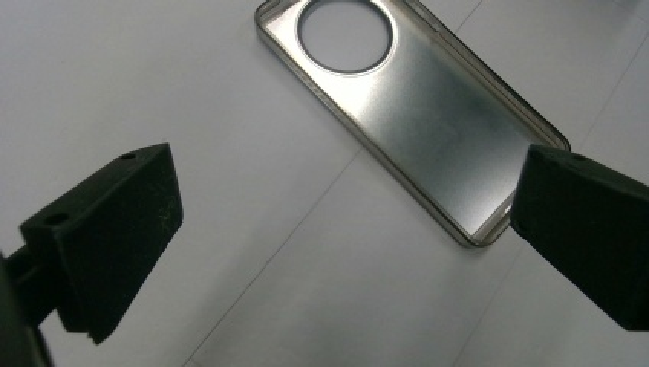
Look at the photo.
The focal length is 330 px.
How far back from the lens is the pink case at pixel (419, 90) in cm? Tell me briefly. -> There isn't a pink case in this view.
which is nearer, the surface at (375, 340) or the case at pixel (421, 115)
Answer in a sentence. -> In the comparison between the surface at (375, 340) and the case at pixel (421, 115), the closer to the camera is the surface at (375, 340).
